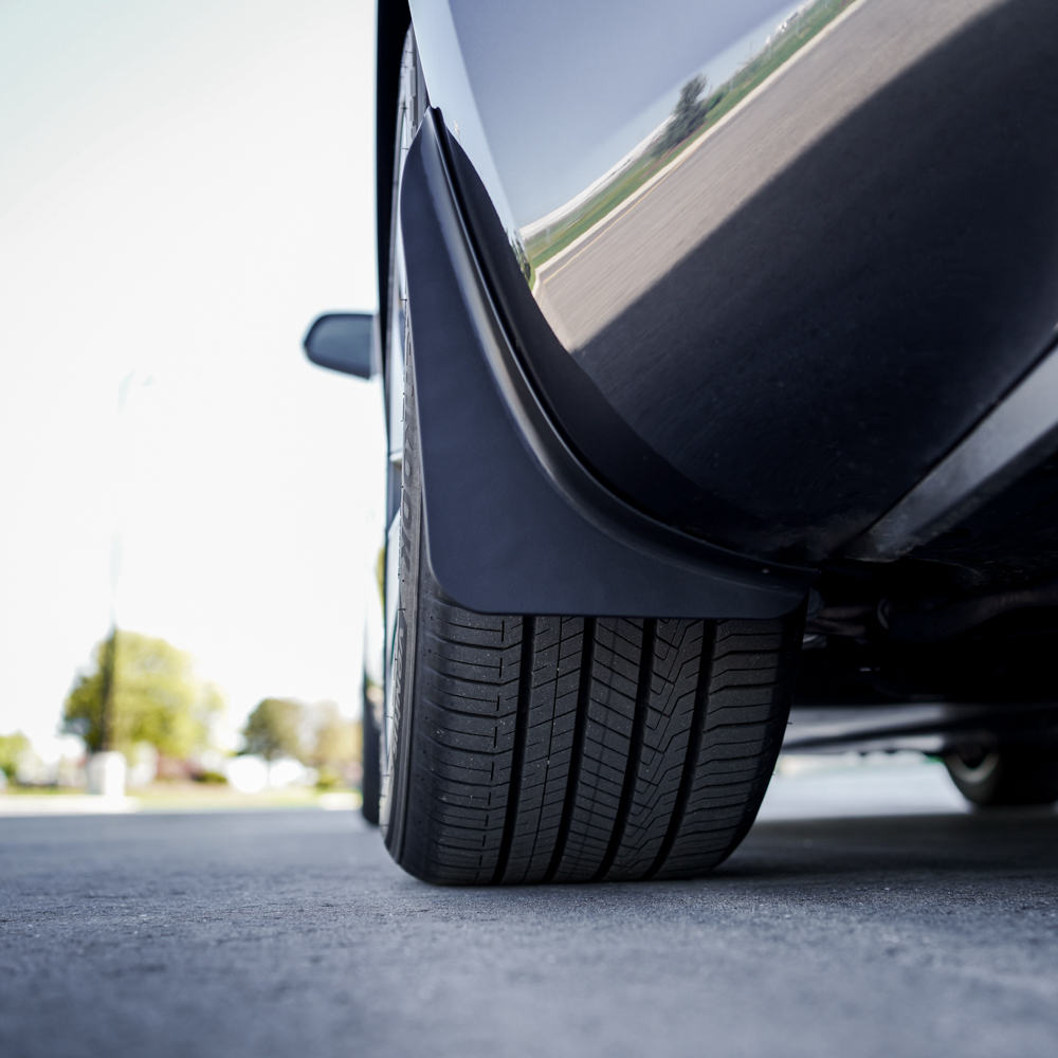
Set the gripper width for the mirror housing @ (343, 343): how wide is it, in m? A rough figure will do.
Approx. 0.2 meters
